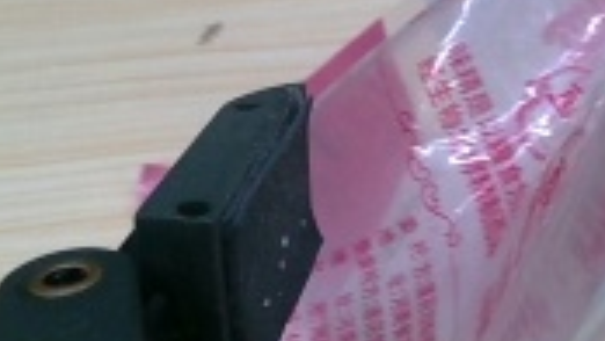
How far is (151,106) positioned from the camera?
283 mm

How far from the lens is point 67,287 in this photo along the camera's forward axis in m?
0.07

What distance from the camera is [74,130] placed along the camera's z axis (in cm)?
27.7

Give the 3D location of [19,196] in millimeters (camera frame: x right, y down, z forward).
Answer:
(-86, 8, 258)

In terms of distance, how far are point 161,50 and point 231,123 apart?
8.50 inches

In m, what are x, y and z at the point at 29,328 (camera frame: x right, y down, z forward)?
(-0.022, 0.013, 0.069)

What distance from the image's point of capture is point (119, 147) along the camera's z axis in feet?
0.88

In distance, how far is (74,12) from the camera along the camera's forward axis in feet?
1.08

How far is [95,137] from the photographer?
274 mm

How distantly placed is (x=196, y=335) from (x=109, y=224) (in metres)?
0.17

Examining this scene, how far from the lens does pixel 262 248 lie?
3.32 inches

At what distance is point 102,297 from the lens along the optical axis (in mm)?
72

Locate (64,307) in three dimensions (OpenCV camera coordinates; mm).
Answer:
(-20, 12, 72)

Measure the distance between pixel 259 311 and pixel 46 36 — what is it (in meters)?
0.26

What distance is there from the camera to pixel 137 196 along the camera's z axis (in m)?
0.25
